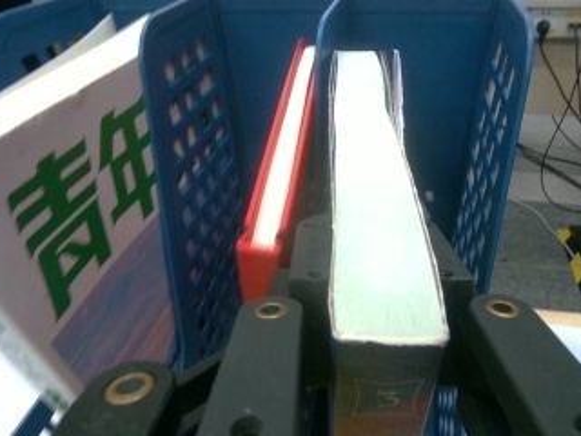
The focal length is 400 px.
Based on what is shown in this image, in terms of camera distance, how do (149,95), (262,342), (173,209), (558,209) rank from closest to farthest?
1. (262,342)
2. (149,95)
3. (173,209)
4. (558,209)

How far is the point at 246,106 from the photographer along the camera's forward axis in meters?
0.277

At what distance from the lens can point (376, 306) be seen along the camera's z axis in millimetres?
70

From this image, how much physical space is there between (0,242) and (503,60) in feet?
0.702

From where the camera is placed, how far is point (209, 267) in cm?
26.9

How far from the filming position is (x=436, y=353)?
65mm

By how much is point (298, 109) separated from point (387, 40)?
0.372ft

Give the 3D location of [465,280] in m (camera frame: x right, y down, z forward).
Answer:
(0.034, 0.012, 0.074)

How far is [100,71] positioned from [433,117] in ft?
0.620

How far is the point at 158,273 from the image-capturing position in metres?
0.221

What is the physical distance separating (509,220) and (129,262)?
4.912 ft

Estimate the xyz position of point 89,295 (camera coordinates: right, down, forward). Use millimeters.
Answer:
(-84, 32, 173)

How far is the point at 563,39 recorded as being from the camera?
1.136 m

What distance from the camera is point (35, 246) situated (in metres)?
0.145

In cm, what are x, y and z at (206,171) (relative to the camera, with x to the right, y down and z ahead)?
(-5.2, -2.9, 25.3)

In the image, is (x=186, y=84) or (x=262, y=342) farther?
(x=186, y=84)

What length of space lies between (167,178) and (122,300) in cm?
6.4

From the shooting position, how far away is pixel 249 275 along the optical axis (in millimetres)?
83

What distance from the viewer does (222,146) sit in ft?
0.892

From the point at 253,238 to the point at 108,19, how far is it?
0.219 meters

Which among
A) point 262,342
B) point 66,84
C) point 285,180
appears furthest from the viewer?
point 66,84

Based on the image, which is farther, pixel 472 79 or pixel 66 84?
pixel 472 79

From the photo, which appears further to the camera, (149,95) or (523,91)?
(149,95)
